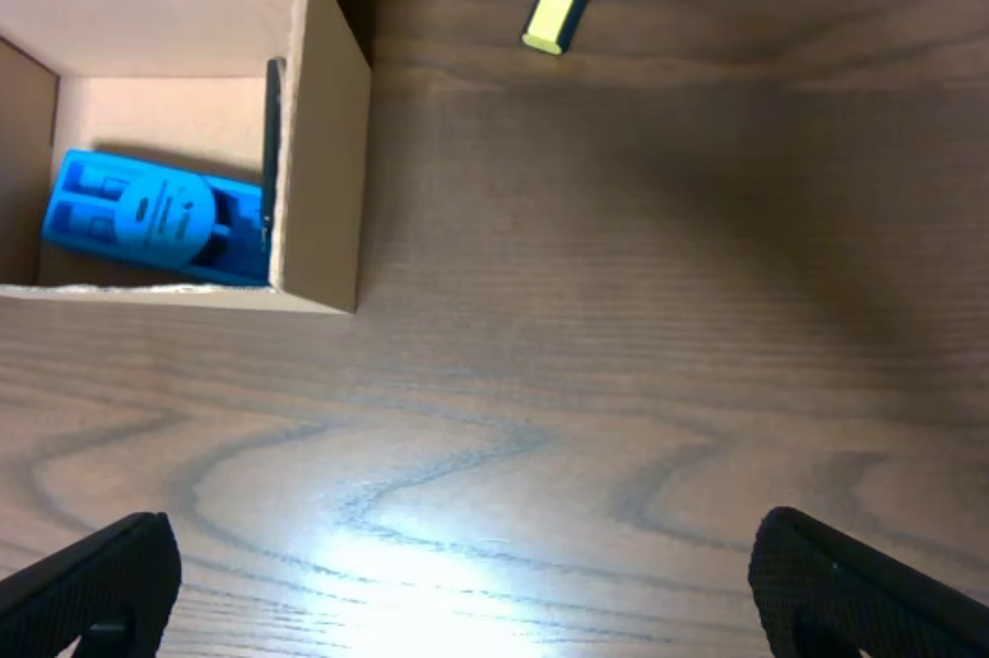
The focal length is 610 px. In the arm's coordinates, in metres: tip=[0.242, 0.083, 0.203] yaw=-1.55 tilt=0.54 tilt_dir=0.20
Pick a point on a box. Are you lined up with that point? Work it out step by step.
Box: at (14, 81)
Where the gripper would land: (507, 444)
Gap right in the image ≈ -0.259 m
Gap up in the image ≈ 0.188 m
Image right, in the arm's axes = (cos(yaw), sin(yaw)) = (cos(-1.55), sin(-1.55)) = (0.021, -1.000)
Image up, in the arm's axes = (-sin(yaw), cos(yaw)) = (1.000, 0.021)
Move = gap right * image right + gap up * image up = -0.259 * (0.021, -1.000) + 0.188 * (1.000, 0.021) = (0.183, 0.263) m
Target = tip + move = (0.242, 0.083) + (0.183, 0.263) = (0.425, 0.346) m
Length of the move = sqrt(0.183^2 + 0.263^2) = 0.320 m
Lined up (within 0.02 m)? 0.320 >= 0.02, so no
